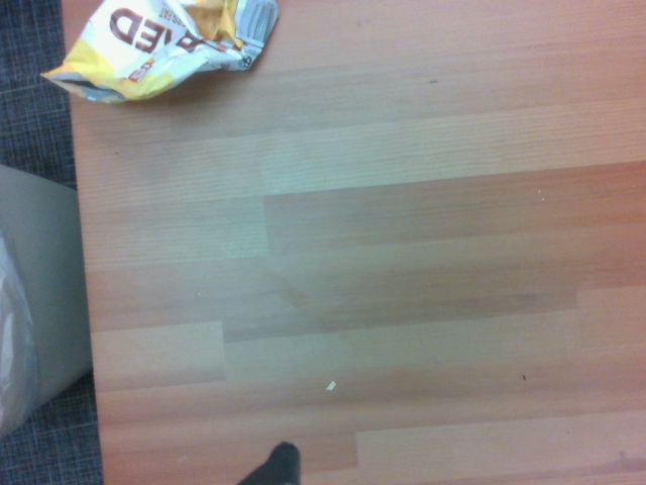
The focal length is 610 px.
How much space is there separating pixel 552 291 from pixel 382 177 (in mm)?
140

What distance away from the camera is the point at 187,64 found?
366 millimetres

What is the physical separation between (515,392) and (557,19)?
0.256 meters

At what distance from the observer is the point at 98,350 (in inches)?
16.65

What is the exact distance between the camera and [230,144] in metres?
0.424

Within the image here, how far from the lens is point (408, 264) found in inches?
16.58

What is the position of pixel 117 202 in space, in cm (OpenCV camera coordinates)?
(-14.3, -2.4, 42.4)

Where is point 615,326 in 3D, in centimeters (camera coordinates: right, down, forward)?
(19.8, 6.1, 42.1)

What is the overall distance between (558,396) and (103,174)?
1.138 ft

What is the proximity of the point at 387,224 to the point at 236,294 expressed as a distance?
114mm

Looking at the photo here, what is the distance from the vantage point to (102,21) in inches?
15.57

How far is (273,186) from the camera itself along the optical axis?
16.65 inches

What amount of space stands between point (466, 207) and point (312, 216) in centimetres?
10.6

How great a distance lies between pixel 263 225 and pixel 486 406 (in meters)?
0.196

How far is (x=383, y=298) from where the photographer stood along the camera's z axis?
1.381 ft

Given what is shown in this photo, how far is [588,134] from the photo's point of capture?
16.58 inches

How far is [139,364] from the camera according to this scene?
1.386 feet

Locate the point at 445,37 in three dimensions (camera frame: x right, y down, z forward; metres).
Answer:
(0.083, -0.137, 0.423)
